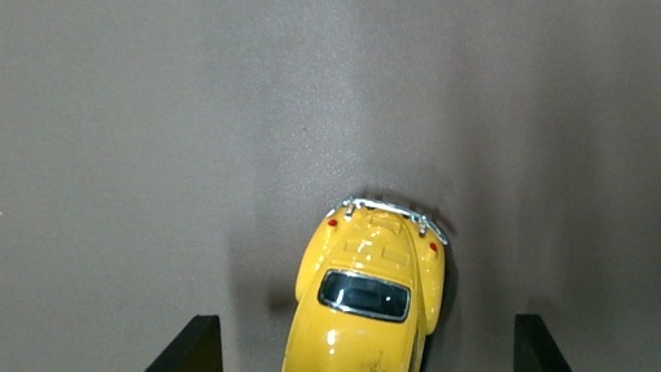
What is the two-direction offset between the gripper axis and the car @ <371, 266>?
Answer: right by 0.1 in, then up by 1.0 in
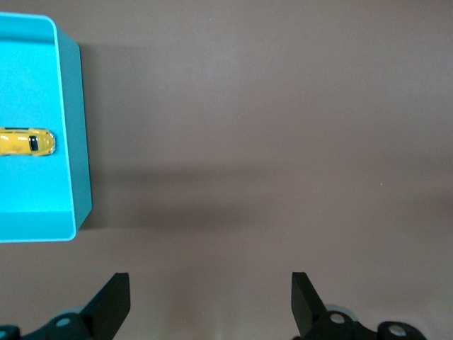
What is the two-direction offset between the gripper axis and the car @ <29, 141>?
Answer: left by 12.6 in, then up by 3.5 in
